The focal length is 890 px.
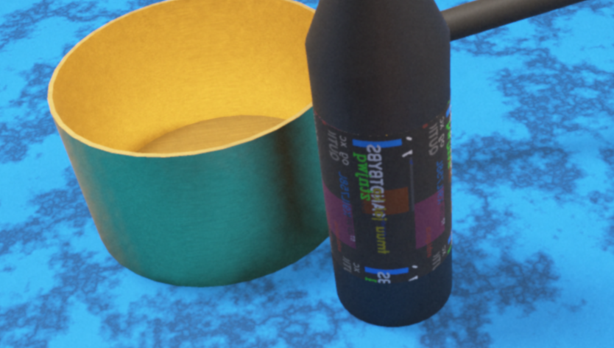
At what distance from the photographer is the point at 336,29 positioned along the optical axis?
43.9 centimetres

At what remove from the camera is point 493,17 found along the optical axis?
0.587m

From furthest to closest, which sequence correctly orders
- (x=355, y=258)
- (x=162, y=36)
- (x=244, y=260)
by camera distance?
(x=162, y=36)
(x=244, y=260)
(x=355, y=258)

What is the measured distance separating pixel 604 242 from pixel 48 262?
385 millimetres

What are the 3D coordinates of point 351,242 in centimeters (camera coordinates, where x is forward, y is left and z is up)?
(52.0, -2.6, -4.0)

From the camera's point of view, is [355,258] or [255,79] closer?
[355,258]

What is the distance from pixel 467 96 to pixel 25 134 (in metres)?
0.376

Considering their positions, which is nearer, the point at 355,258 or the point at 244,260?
the point at 355,258

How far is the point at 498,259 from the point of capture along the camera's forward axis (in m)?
0.590

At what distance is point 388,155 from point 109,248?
0.249m

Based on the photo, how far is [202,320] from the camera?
0.577 meters

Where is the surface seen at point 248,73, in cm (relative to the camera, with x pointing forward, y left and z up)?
(71.6, 4.7, 8.1)

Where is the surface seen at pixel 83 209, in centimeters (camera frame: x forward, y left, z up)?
(67.8, 17.0, -2.7)

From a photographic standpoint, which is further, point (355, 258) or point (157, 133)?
point (157, 133)

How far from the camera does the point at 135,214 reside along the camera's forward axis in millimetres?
567

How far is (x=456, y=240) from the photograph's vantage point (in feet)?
1.995

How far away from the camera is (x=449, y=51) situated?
18.15 inches

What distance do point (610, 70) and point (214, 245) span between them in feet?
1.241

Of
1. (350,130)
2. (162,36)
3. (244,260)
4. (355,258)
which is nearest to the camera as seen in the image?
(350,130)

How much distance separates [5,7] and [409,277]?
61.9 cm

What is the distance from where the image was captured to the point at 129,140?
0.711 metres

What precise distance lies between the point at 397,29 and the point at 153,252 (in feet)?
0.803

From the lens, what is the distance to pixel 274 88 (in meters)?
0.717
